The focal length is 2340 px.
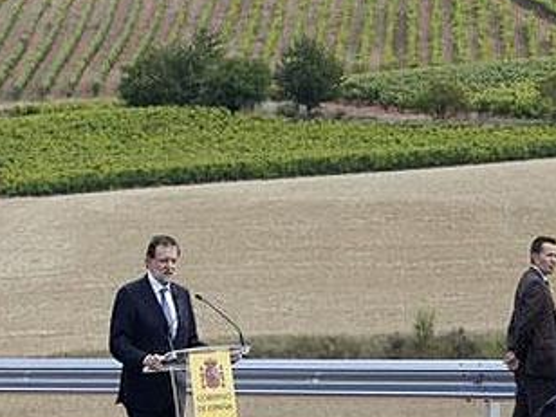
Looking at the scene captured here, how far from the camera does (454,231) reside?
1982 inches

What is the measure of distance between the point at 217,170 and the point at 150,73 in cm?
1795

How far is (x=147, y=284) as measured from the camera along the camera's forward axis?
48.8ft

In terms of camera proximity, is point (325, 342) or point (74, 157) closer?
point (325, 342)

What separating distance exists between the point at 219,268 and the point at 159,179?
550 inches

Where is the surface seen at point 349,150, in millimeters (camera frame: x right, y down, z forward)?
(1957, -1586, 64304)

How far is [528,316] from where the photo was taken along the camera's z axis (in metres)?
16.1

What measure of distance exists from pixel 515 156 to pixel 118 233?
1385cm

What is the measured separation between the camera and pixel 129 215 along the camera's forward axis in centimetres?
5449

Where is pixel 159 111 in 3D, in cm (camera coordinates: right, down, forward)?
(-379, -313, 7493)

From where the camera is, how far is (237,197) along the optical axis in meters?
56.0

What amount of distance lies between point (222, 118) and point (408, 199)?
20.2m

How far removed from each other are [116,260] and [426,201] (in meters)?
7.83

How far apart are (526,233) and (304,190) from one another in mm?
7819

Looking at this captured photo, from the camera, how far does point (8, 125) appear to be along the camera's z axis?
75.0 meters

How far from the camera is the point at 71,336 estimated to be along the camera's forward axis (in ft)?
140

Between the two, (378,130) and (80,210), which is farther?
(378,130)

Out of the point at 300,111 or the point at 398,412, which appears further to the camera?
the point at 300,111

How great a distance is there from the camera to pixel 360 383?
68.3 ft

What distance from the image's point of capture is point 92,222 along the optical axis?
177 ft

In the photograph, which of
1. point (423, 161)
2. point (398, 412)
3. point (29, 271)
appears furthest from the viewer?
point (423, 161)

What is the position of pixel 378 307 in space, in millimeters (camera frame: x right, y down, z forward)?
(1888, 1871, 44071)

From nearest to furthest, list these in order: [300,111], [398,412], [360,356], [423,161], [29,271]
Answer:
1. [398,412]
2. [360,356]
3. [29,271]
4. [423,161]
5. [300,111]
